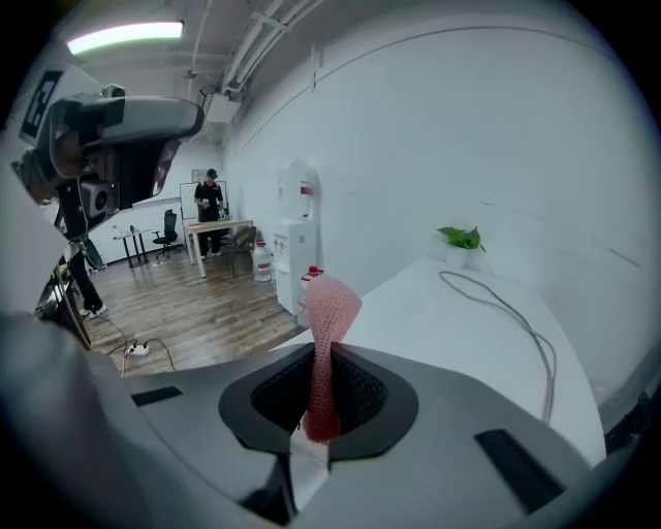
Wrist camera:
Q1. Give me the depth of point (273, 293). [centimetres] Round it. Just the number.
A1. 181

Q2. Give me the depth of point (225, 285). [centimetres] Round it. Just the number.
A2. 192

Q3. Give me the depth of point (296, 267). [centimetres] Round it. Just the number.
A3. 130

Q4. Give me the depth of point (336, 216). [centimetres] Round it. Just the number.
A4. 115

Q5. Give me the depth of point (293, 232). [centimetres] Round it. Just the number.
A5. 120

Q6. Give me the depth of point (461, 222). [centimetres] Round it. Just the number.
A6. 60

